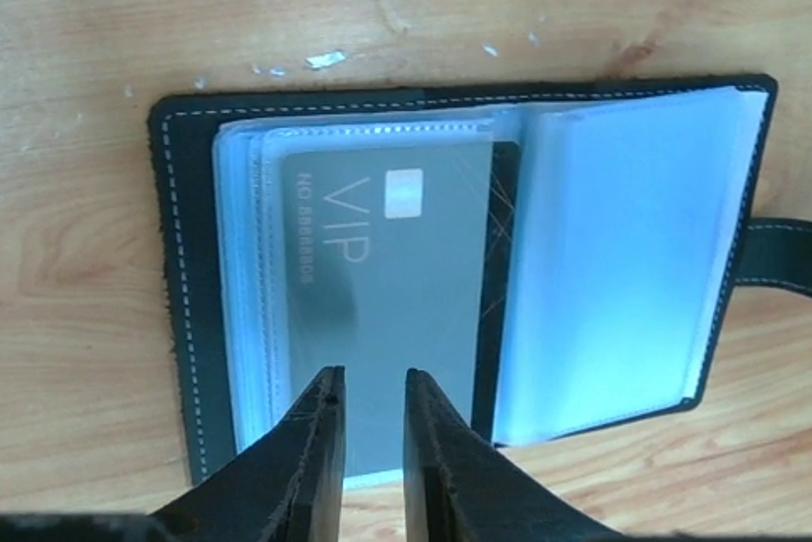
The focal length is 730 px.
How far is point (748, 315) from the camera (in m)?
0.227
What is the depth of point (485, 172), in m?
0.164
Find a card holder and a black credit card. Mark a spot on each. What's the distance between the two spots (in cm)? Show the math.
Card holder: at (493, 234), depth ≈ 17.1 cm
Black credit card: at (399, 212), depth ≈ 16.1 cm
Gap across the image ≈ 2.3 cm
Depth gap = 17.1 - 16.1 = 1.0 cm
Straight-line distance = sqrt(gap across the image^2 + depth gap^2) = sqrt(2.3^2 + 1.0^2) = 2.5 cm
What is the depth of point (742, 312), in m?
0.225
